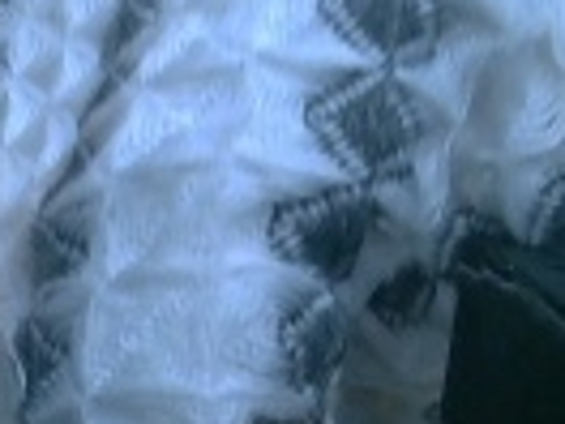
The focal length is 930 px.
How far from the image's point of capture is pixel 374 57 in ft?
0.25

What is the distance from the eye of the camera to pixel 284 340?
0.07 metres

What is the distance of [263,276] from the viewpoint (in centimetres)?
7.2

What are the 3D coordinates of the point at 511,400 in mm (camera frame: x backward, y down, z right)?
(-87, 17, 20)

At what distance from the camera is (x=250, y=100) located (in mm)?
75

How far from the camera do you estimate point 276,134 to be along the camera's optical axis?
7.4 cm

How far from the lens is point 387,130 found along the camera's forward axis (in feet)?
0.25

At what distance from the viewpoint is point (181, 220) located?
2.87 inches

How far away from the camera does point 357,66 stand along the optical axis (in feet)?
0.25

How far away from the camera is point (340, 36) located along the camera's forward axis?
0.08 meters
